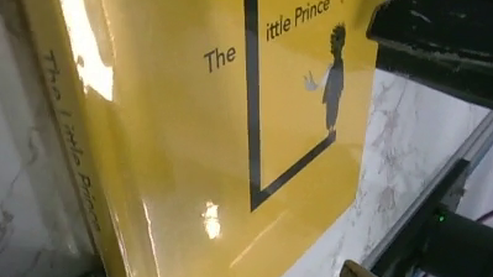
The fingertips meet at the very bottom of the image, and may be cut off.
1. Would the tool's pointing direction hit within 0.04 meters of the yellow book near (208, 57)? Return a boolean.
False
2. In the approach direction, what's the distance between the fingertips and the yellow book near (208, 57) in meters? No need to be exact.
0.03
